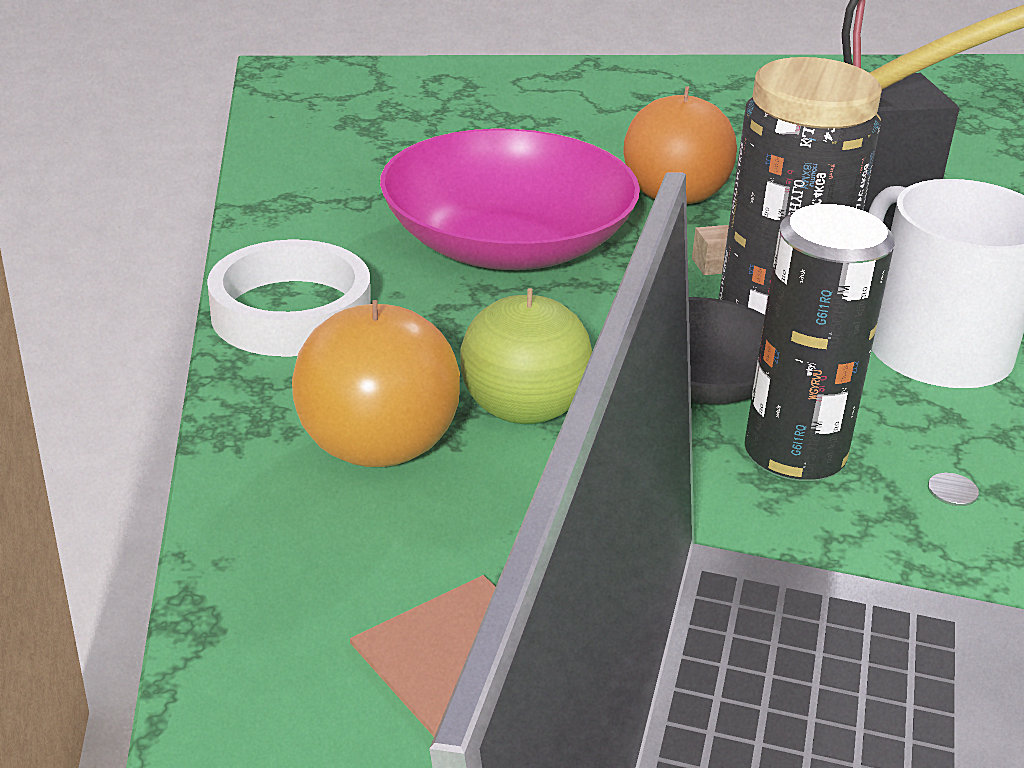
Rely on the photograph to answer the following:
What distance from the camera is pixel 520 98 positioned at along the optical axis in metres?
1.101

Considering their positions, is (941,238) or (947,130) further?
(947,130)

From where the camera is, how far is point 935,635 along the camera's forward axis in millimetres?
596

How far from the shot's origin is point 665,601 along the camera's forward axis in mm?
566

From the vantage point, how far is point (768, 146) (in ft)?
2.446

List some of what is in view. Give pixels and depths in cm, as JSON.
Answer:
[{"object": "can", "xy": [817, 340], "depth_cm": 65.1}, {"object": "bowl", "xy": [509, 196], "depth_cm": 94.1}]

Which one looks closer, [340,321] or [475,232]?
[340,321]

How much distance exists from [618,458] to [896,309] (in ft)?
1.257

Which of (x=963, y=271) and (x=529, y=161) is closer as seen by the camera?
(x=963, y=271)

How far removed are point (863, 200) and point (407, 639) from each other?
14.36 inches

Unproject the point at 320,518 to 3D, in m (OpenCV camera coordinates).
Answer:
(-0.092, 0.064, 0.665)

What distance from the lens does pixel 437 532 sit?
660mm

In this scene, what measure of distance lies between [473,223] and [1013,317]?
0.344 metres

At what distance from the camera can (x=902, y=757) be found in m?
0.539

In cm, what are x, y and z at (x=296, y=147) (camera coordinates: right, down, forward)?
(-15.7, -17.2, 100.9)

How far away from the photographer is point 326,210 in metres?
0.929

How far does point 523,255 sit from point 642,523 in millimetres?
349

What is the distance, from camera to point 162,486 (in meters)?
1.920
